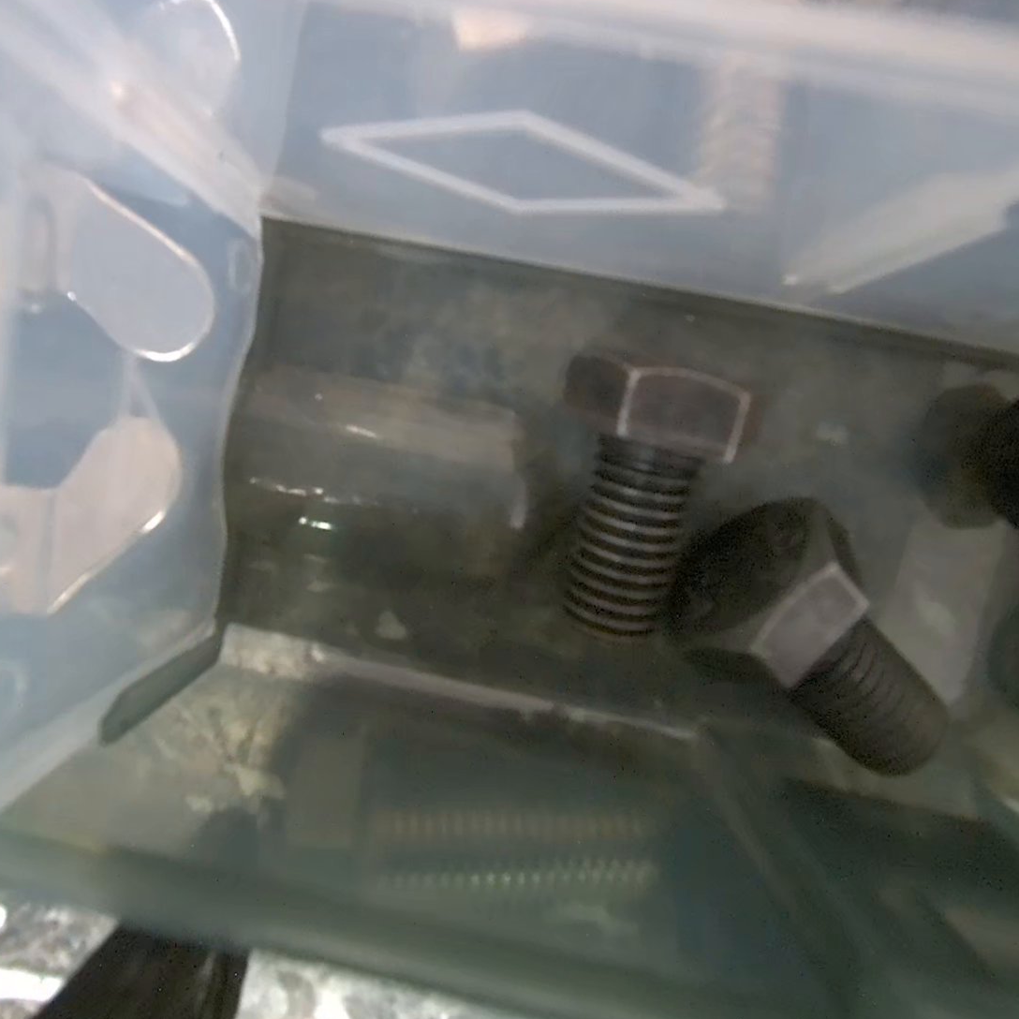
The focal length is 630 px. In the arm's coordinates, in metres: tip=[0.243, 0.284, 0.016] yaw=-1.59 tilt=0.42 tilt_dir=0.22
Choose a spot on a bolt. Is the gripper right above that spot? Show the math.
Bolt: at (669, 419)
Where the gripper would land: (463, 823)
Offset right in the image ≈ 0.026 m
Offset up in the image ≈ 0.059 m
Image right, in the arm's axes = (cos(yaw), sin(yaw)) = (cos(-1.59), sin(-1.59)) = (-0.019, -1.000)
Image up, in the arm's axes = (-sin(yaw), cos(yaw)) = (1.000, -0.019)
Move = offset right × image right + offset up × image up = 0.026 × (-0.019, -1.000) + 0.059 × (1.000, -0.019) = (0.059, -0.027) m
Goal = tip + move = (0.243, 0.284) + (0.059, -0.027) = (0.302, 0.257) m
Length of the move = √(0.059² + (-0.027)²) = 0.065 m
Lined up (within 0.02 m)? 0.065 ≥ 0.02, so no
